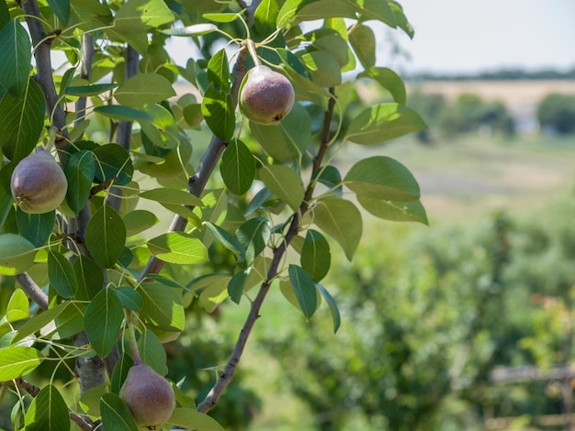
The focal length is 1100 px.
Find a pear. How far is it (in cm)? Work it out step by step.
Pixel: (39, 183)
Edge pixels: (38, 152), (39, 213)
Span in pixels = √((39 − 38)² + (213 − 152)²) = 61 px
True span ≈ 4.7 cm
Distance from the camera = focal length × true span ÷ span in pixels = 1100 × 4.7 ÷ 61 = 84.8 cm
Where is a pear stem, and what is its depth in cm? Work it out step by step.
Pixel: (132, 337)
Edge pixels: (128, 310), (137, 364)
Span in pixels = √((137 − 128)² + (364 − 310)²) = 55 px
True span ≈ 4.6 cm
Distance from the camera = focal length × true span ÷ span in pixels = 1100 × 4.6 ÷ 55 = 92.0 cm
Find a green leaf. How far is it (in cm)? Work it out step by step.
Pixel: (383, 124)
Edge pixels: (347, 131), (420, 116)
Span in pixels = √((420 − 347)² + (131 − 116)²) = 75 px
True span ≈ 7.5 cm
Distance from the camera = focal length × true span ÷ span in pixels = 1100 × 7.5 ÷ 75 = 110.0 cm
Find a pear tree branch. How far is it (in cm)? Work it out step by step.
Pixel: (272, 272)
Edge pixels: (208, 410), (332, 91)
Span in pixels = √((332 − 208)² + (410 − 91)²) = 342 px
True span ≈ 34.1 cm
Distance from the camera = focal length × true span ÷ span in pixels = 1100 × 34.1 ÷ 342 = 109.7 cm
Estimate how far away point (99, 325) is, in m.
0.889
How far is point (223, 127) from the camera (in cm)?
96.1
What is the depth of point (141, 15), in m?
0.962
